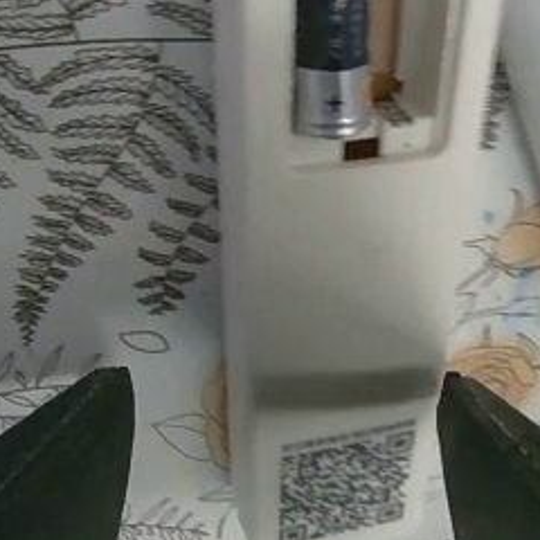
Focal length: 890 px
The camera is 5 inches above the table.
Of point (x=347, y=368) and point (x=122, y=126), point (x=122, y=126) is lower.
